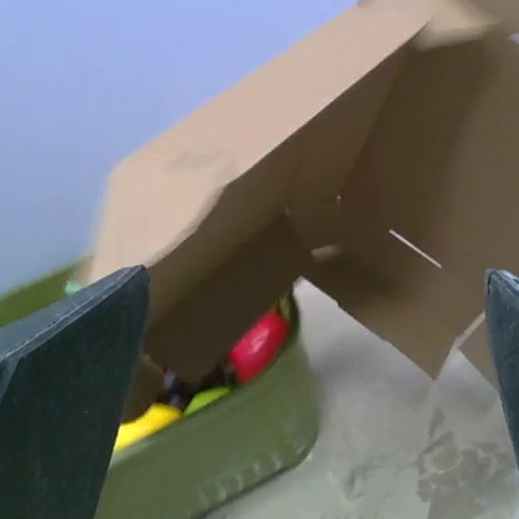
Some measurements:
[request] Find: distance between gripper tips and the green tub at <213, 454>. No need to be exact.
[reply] roughly 40 cm
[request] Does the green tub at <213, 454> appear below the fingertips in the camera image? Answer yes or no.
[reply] yes
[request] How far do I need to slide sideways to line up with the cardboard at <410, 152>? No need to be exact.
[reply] right 6 cm
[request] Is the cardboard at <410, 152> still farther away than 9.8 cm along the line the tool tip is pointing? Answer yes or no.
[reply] yes
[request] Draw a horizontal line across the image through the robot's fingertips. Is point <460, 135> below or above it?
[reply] above
